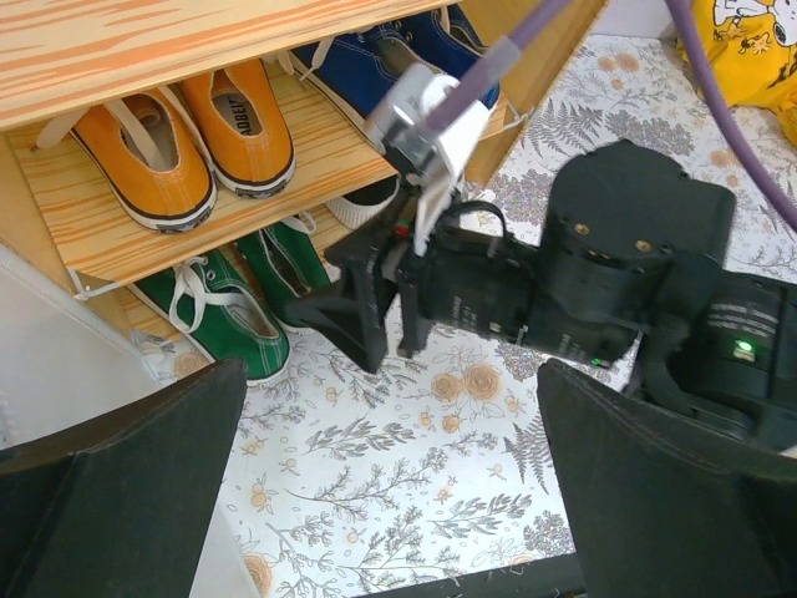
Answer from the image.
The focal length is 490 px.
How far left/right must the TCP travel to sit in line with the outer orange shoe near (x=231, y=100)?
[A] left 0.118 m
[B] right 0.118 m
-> [A]
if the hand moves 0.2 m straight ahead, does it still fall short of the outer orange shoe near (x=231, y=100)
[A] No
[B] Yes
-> [B]
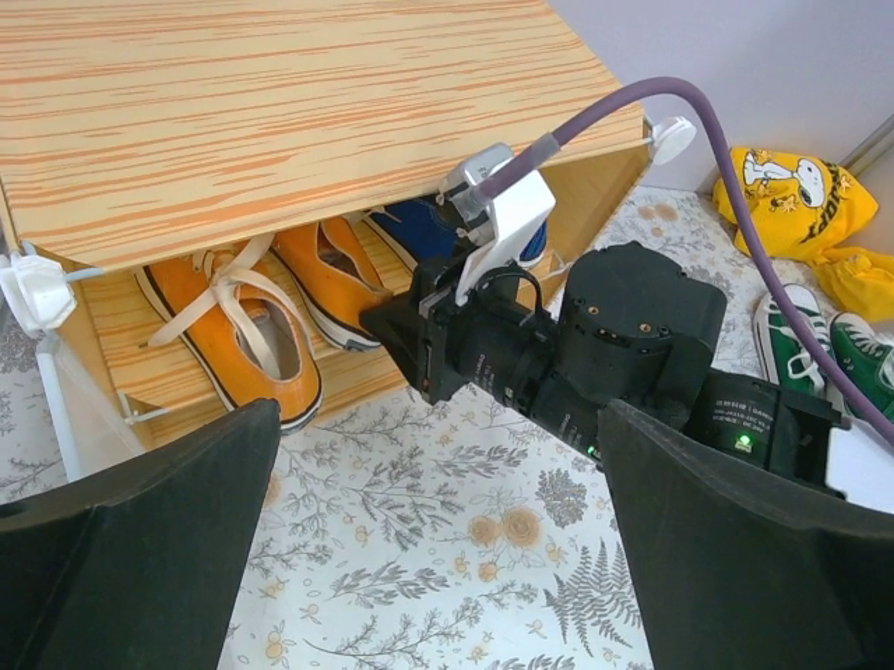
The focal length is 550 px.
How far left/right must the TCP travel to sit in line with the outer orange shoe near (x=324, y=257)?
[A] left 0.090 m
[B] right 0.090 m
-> [A]
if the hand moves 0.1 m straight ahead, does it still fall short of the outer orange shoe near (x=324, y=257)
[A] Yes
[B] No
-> [A]
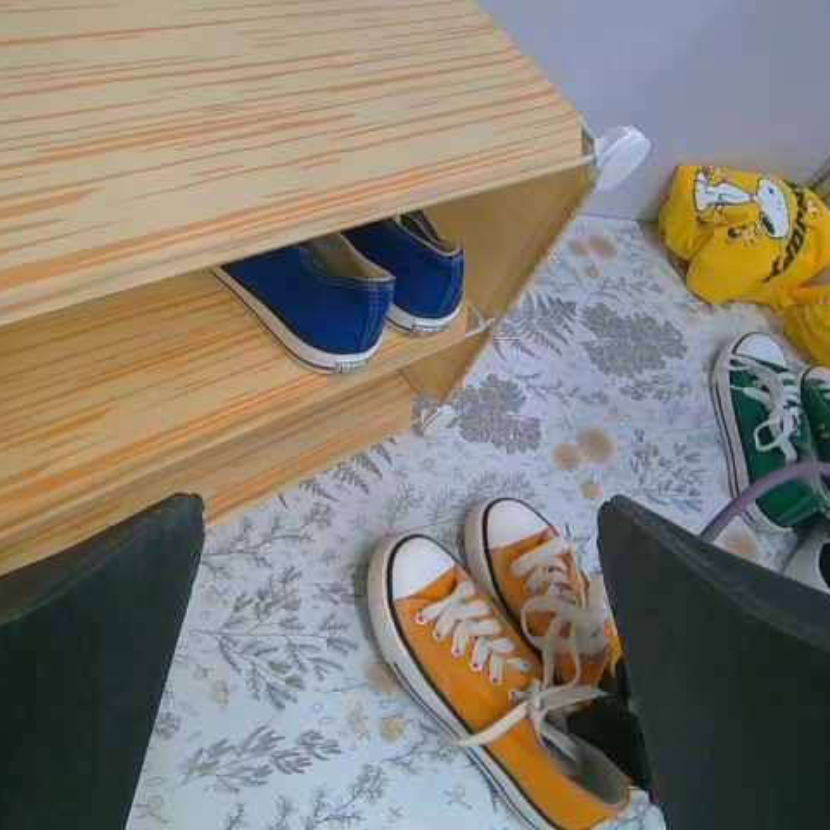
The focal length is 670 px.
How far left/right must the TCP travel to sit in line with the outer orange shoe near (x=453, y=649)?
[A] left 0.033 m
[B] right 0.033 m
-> [B]
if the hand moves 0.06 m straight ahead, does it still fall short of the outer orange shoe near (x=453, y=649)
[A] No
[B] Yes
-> [B]
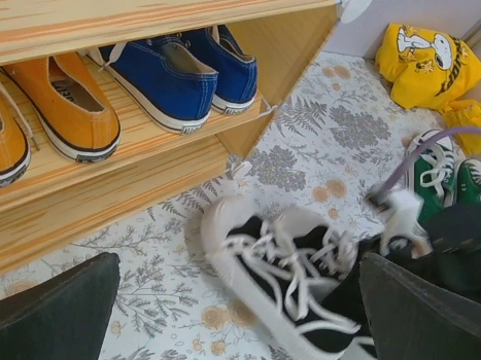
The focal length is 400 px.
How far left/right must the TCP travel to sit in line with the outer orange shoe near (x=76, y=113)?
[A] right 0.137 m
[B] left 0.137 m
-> [B]
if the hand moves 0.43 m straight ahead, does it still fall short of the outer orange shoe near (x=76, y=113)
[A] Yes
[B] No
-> [B]
